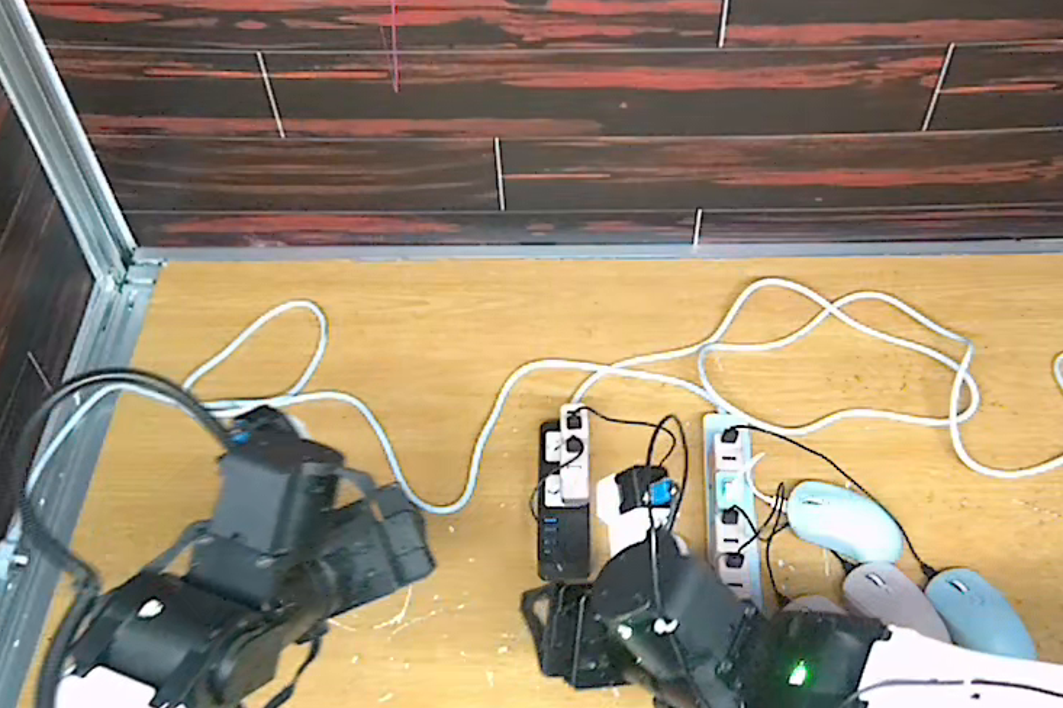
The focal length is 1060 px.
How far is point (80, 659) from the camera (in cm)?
51.2
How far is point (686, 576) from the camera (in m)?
0.588
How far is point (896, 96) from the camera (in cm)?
108.7
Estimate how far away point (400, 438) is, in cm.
106.1
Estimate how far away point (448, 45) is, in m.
1.032
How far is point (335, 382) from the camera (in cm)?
111.6
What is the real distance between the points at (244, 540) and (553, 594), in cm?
22.2
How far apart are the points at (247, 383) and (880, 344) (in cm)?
67.5
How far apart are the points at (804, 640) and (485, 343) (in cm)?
62.3
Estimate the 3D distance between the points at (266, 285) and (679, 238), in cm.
47.8
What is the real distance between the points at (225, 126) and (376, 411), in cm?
34.1
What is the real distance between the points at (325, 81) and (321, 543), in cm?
60.4
